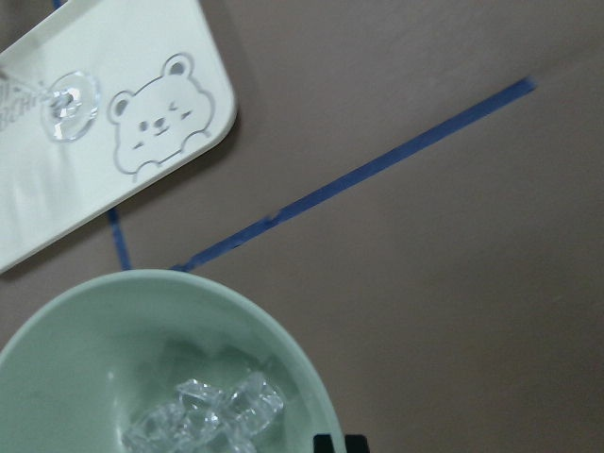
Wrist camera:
Question: In this picture, how far from the camera is point (288, 289)?
A) 18.9 in
B) 12.2 in
C) 29.4 in
Answer: B

Question: Given point (354, 206) and point (95, 189), return the one closer to the camera.
A) point (354, 206)
B) point (95, 189)
Answer: A

Question: Please compute the straight-line distance between point (354, 206) and point (309, 218).
A) 1.3 in
B) 0.6 in
Answer: A

